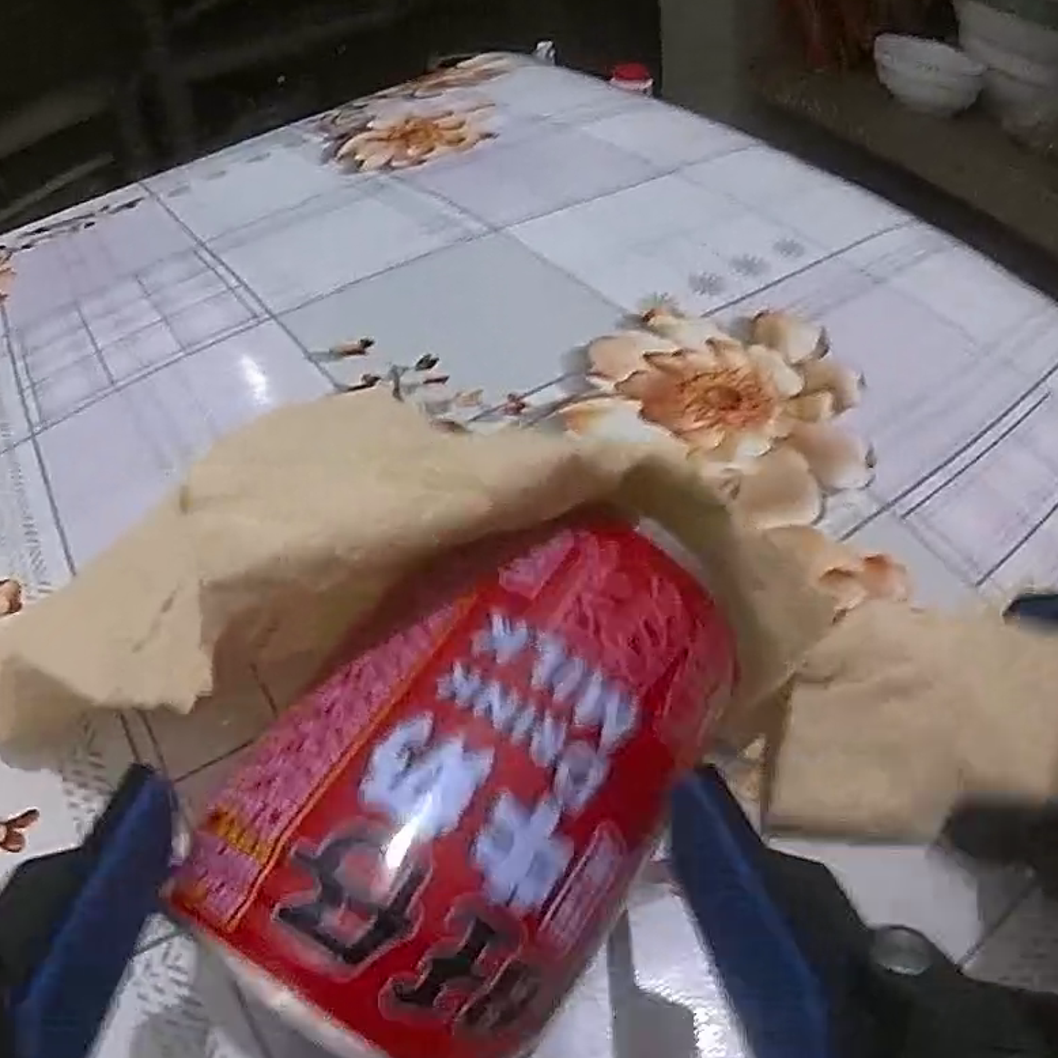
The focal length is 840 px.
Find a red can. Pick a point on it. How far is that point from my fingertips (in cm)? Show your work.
Where the fingertips would meet: pixel (410, 789), depth: about 13.1 cm
Red can: pixel (414, 864), depth: about 9.7 cm
Ahead = object depth - fingertip depth = 9.7 - 13.1 = -3.4 cm
Right of the fingertips: about 0.0 cm
Down from the fingertips: about 0.1 cm
Straight-line distance = sqrt(ahead^2 + right^2 + down^2) = sqrt((-3.4)^2 + 0.0^2 + 0.1^2) = 3.4 cm
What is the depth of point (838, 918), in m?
0.077
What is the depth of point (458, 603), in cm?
11.7
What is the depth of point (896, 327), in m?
0.249
